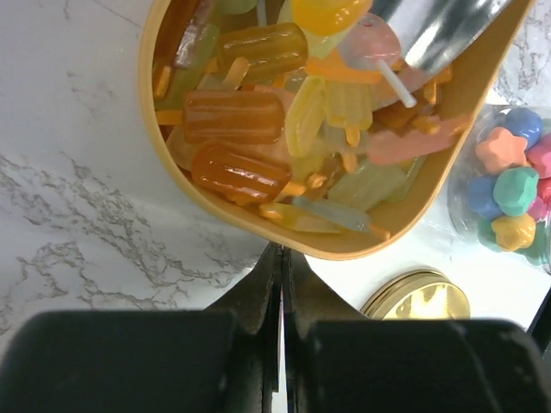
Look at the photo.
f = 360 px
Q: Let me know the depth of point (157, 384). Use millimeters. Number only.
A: 30
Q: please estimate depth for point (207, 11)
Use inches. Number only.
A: 3.9
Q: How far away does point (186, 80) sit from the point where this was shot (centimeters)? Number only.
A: 10.3
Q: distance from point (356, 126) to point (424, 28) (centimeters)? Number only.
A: 3.3
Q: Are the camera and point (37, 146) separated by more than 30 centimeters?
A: no
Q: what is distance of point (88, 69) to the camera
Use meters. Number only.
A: 0.110
